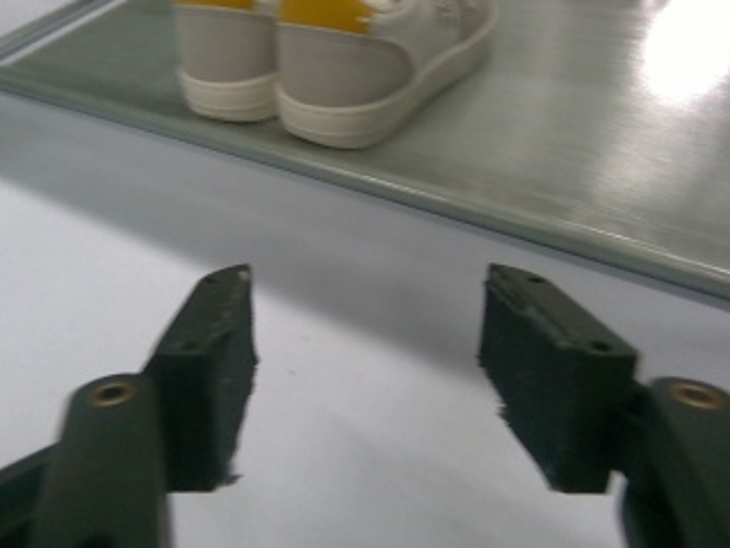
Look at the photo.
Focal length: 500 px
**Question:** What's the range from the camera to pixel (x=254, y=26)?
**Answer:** roughly 8.5 inches

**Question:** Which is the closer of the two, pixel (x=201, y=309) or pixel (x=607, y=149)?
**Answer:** pixel (x=201, y=309)

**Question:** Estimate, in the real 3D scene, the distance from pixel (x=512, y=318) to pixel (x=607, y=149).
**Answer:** roughly 6.6 inches

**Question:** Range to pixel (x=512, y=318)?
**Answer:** roughly 3.4 inches

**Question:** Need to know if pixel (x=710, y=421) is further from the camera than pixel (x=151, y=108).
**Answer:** no

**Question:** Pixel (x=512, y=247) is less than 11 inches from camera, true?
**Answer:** yes

